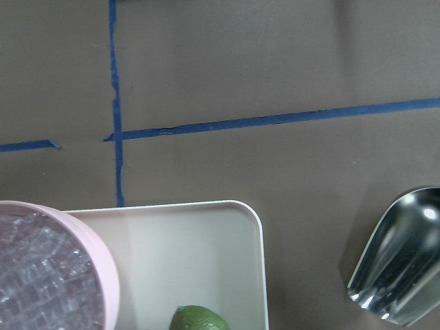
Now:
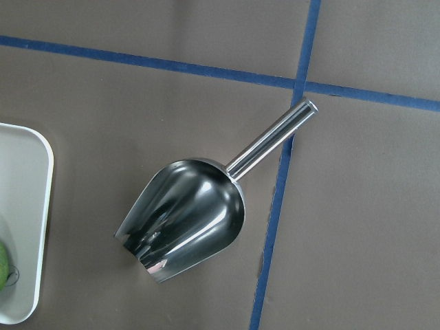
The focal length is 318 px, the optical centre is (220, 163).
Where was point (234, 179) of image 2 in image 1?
out of view
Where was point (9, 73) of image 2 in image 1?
[199, 156]
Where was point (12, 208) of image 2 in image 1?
[225, 283]
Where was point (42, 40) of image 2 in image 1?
[225, 119]
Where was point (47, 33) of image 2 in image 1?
[228, 112]
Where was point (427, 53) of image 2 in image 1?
out of view
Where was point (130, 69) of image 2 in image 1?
[312, 124]
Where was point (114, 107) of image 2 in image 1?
[305, 162]
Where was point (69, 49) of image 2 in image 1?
[251, 121]
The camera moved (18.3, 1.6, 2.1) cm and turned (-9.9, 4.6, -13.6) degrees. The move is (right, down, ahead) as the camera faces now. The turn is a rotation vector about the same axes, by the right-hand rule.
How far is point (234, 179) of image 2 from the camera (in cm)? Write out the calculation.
Same point in image 1: out of view, so can't triangulate
Estimated depth ≈ 28.7 cm
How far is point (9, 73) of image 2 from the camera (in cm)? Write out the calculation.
Same point in image 1: (199, 156)
Lens distortion: small
Corrected for the turn = (199, 156) rotated by (9.9, -4.6, 13.6) degrees = (182, 92)
Shift in x = 182 − 9 = 173 px
Pixels from centre = 182 − 220 = -38 px
Depth = (focal length × move right − pixels from centre × move ahead) / shift = (318 × 18.3 − (-38) × 2.1) / 173 = (5819.4 − (-79.8)) / 173 = 5899.2 / 173 = 34.1 cm
